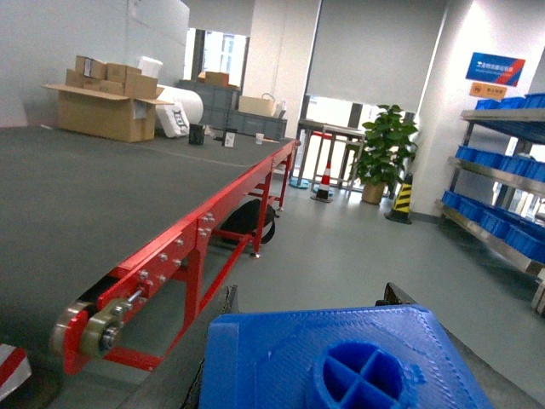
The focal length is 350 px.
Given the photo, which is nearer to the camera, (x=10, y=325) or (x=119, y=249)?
(x=10, y=325)

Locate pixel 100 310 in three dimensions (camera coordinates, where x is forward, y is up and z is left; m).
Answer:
(0.561, -0.161, 0.296)

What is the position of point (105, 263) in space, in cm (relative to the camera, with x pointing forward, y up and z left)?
(66.0, -9.9, 33.8)

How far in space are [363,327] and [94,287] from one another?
0.656 m

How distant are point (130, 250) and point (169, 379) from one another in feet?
2.387

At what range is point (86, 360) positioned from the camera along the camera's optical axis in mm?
530

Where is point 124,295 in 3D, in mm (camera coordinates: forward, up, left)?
(622, -151, 283)

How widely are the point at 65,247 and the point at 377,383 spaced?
779 mm

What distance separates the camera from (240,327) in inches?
2.63

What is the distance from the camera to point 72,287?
1.878 feet

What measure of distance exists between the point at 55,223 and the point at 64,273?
0.809ft

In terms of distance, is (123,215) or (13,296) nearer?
(13,296)

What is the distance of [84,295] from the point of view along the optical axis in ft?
1.905

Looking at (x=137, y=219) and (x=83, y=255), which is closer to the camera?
(x=83, y=255)

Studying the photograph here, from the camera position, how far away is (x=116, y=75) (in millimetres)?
1913

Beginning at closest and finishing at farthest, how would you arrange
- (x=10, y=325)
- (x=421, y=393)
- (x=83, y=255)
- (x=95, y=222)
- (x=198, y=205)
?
(x=421, y=393), (x=10, y=325), (x=83, y=255), (x=95, y=222), (x=198, y=205)

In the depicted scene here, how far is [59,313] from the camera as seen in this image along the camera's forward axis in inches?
20.53

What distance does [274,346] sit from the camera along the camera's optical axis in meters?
0.064

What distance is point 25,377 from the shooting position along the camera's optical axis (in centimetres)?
117.4

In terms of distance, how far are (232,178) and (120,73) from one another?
993 mm

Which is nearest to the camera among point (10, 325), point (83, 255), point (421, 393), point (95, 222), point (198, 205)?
point (421, 393)

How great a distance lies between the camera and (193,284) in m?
1.145
